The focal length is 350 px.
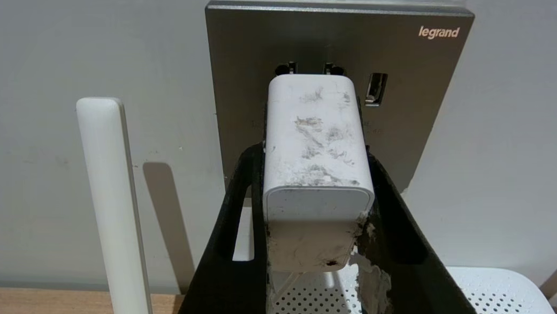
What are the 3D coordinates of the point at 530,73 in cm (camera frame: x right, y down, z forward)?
(9.7, -3.2, 13.5)

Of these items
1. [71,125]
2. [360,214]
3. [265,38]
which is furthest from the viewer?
[71,125]

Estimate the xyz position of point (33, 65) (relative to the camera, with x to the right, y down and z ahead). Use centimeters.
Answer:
(-9.5, -3.6, 13.6)

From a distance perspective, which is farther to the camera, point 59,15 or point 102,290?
point 102,290

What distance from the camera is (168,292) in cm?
23.9

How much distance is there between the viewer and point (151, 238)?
202 mm

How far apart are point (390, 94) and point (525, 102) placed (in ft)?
0.196

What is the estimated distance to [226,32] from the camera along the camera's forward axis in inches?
4.58

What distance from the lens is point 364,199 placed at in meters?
0.093

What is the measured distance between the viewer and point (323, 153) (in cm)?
9.6

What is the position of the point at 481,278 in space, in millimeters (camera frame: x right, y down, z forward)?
(124, 74, 209)

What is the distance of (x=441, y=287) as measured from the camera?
0.071 m

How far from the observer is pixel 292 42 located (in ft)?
0.389

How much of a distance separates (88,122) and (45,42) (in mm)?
47

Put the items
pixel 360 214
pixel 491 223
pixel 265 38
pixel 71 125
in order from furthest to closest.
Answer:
1. pixel 491 223
2. pixel 71 125
3. pixel 265 38
4. pixel 360 214

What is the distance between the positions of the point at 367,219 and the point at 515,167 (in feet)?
0.362

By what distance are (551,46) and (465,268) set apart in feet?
0.461

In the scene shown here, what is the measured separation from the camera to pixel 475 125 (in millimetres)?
150

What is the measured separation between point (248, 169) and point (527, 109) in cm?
11.9

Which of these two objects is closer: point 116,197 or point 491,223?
point 116,197

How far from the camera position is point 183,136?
15.6cm

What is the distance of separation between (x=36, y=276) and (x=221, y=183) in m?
0.159

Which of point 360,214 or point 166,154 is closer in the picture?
point 360,214
